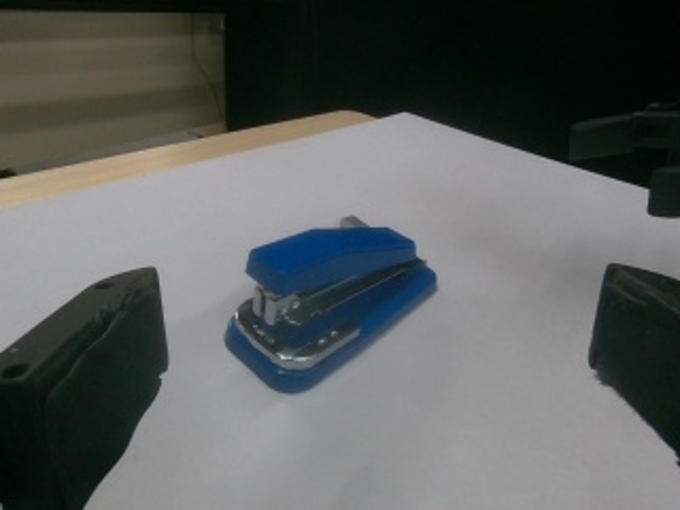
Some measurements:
Query: Please report the distance between the lens and the surface at (x=670, y=241).
Result: roughly 15.9 in
Query: Please report the distance between the lens and the surface at (x=268, y=66).
Result: roughly 55.5 in
Query: Please report the distance between the lens and the surface at (x=362, y=45).
Result: roughly 44.2 in
